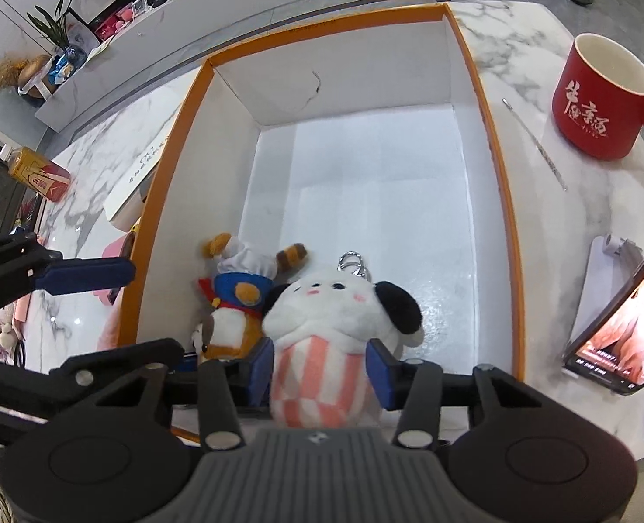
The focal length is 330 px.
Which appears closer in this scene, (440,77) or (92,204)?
(440,77)

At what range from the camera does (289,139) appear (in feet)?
1.02

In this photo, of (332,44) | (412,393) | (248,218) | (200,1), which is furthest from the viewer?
(200,1)

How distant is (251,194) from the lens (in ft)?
0.98

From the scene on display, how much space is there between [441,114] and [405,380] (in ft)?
0.84

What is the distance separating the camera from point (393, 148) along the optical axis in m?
0.26

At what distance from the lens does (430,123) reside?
0.26m

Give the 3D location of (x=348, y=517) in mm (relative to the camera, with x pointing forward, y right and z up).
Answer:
(37, 4, -37)

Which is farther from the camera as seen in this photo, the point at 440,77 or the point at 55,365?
the point at 55,365

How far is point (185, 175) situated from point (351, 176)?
135 millimetres

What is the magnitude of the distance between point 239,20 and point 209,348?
1.77 metres

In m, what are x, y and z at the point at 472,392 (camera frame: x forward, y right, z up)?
(0.077, 0.041, -0.036)

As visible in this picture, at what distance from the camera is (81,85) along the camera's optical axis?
1.61m

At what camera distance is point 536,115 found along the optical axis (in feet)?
0.79

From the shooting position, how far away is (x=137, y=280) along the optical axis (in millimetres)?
188

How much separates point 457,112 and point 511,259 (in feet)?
0.59

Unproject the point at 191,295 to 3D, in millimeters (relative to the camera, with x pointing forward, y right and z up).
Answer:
(233, -99, -26)

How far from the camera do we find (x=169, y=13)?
1222 millimetres

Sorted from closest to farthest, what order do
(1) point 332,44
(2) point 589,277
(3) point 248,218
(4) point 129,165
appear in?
(2) point 589,277, (1) point 332,44, (3) point 248,218, (4) point 129,165

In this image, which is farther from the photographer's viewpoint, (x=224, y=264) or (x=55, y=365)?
(x=55, y=365)

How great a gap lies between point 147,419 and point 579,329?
250mm

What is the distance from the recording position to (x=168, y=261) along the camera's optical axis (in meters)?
0.21

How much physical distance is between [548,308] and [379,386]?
0.17 m
